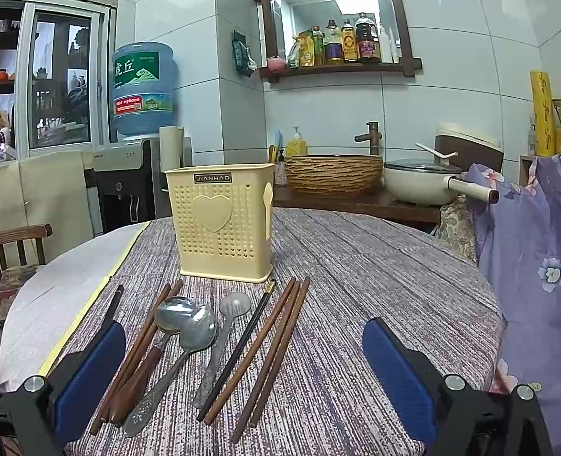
Query: I want to know how far the purple striped cloth at pixel (x=361, y=287) is from the cream perforated utensil holder at pixel (x=225, y=222).
Result: Straight line: 197 mm.
Query: Give an estimate of the distance between the basket at pixel (x=333, y=174) and the surface at (x=50, y=308).
Result: Roughly 860 mm.
Query: Estimate the extra distance from the camera to the wooden-handled spoon at pixel (x=160, y=335) compared with the metal spoon at pixel (x=177, y=363).
Result: 41 mm.
Query: Which object lies further away from the lens, the cream perforated utensil holder at pixel (x=225, y=222) or the black chopstick at pixel (x=237, y=354)?
Result: My answer is the cream perforated utensil holder.
Query: What's the depth to the surface at (x=143, y=447)?
Result: The depth is 136 mm.
Query: Calculate the distance from the black chopstick at pixel (x=237, y=354) to the metal spoon at pixel (x=177, y=363).
Result: That's roughly 55 mm.
